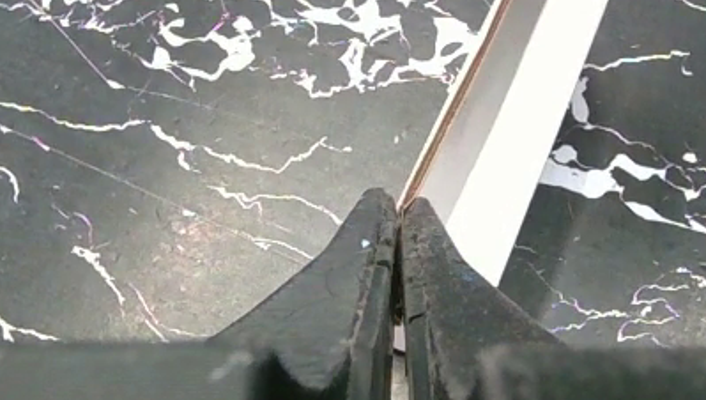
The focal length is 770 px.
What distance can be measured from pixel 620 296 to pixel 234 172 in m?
0.137

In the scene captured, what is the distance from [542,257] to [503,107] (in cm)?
8.9

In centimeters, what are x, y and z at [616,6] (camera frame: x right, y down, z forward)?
(10.3, -7.5, 28.4)

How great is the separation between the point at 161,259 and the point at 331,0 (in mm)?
117

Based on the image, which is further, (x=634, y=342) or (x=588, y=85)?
(x=588, y=85)

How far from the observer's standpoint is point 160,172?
10.93 inches

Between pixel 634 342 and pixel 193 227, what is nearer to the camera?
pixel 634 342

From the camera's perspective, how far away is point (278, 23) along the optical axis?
0.297 meters

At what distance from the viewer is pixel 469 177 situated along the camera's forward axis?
6.69 inches

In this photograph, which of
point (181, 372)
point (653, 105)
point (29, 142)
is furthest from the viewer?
point (29, 142)

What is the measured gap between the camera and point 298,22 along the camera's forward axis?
0.973 ft

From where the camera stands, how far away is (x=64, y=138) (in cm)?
28.7

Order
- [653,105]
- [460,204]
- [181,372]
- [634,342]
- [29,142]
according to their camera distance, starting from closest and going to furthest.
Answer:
[181,372] → [460,204] → [634,342] → [653,105] → [29,142]

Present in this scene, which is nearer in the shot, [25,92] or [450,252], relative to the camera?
[450,252]

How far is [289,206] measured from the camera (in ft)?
0.878

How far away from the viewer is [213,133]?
0.281 meters

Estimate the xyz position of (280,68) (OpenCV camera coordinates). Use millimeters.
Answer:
(-27, -50, 289)

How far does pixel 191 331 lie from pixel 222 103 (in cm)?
8.4

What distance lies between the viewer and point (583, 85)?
10.75 inches

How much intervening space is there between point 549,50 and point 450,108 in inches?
1.30

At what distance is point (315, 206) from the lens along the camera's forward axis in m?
0.266

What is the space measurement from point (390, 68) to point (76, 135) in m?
0.118

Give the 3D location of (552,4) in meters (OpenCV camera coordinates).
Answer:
(0.050, -0.049, 0.186)
